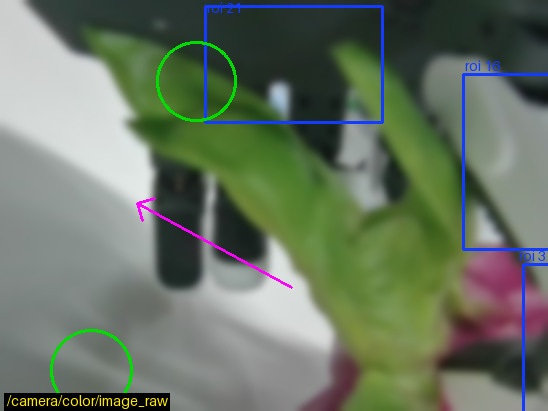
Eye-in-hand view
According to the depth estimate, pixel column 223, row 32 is 10.2 cm from the camera.
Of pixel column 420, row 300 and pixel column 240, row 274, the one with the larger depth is pixel column 240, row 274.
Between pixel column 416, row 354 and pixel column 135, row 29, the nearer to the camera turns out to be pixel column 135, row 29.
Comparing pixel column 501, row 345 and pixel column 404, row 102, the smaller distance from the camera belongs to pixel column 404, row 102.
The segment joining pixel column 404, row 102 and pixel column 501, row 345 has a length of 5.8 cm.
